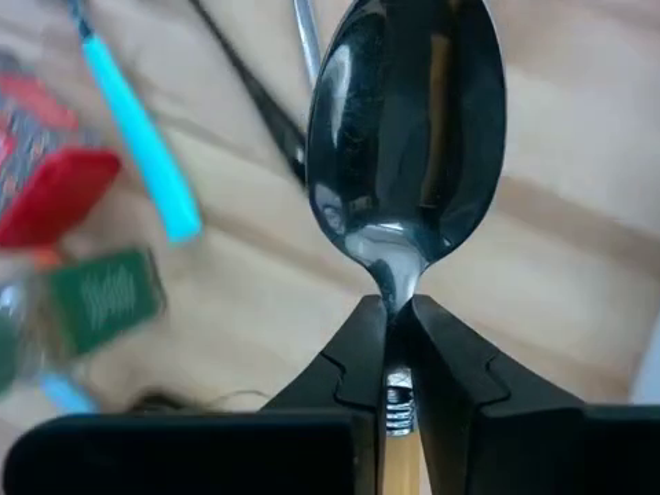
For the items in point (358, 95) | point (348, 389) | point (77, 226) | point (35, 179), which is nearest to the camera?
point (348, 389)

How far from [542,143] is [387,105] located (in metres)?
0.149

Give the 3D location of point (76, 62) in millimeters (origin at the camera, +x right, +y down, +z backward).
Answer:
(-135, -99, -248)

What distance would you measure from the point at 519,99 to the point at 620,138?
0.049 meters

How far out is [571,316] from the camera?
21.4 centimetres

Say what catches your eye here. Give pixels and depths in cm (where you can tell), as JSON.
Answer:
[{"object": "wooden handle", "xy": [396, 454]}, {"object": "metal spoon", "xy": [404, 124], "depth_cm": 8.5}]

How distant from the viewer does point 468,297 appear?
22.4cm

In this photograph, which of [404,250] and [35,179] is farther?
[35,179]

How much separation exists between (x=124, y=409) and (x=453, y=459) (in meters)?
0.263

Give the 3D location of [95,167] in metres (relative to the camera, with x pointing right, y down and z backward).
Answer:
(-0.117, -0.040, -0.232)

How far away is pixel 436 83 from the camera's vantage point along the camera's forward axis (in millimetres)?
84

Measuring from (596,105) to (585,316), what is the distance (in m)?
0.101

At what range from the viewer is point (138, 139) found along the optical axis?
23.6 centimetres

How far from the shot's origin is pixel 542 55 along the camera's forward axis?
7.70 inches

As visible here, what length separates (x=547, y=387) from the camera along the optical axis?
0.208 ft

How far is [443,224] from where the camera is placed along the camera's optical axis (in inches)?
3.56

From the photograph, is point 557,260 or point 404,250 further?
point 557,260

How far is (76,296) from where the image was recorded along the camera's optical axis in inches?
7.89
